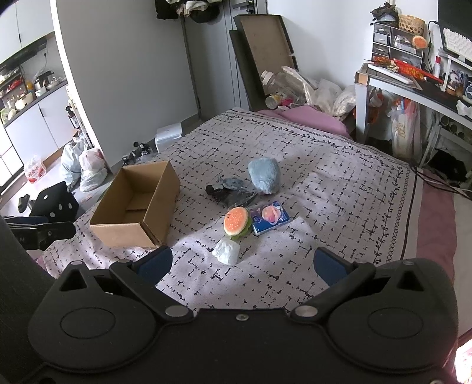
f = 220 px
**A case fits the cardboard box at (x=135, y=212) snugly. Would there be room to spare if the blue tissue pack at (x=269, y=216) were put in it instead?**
Yes.

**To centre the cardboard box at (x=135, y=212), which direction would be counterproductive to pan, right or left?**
Right.

